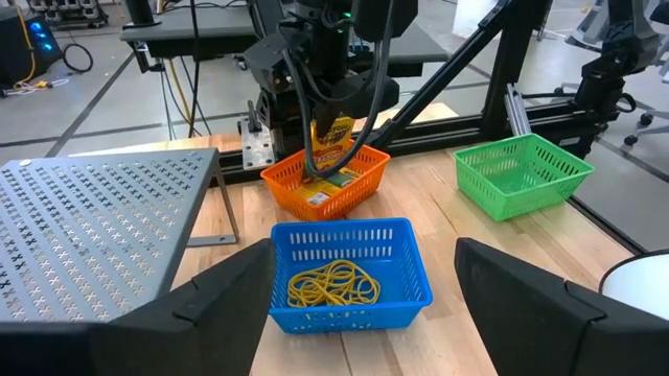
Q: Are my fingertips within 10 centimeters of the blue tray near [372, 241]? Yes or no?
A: no
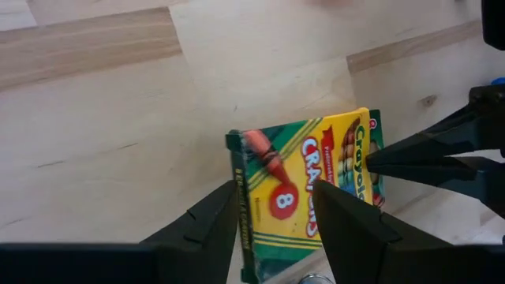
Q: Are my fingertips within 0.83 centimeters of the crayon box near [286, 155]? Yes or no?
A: no
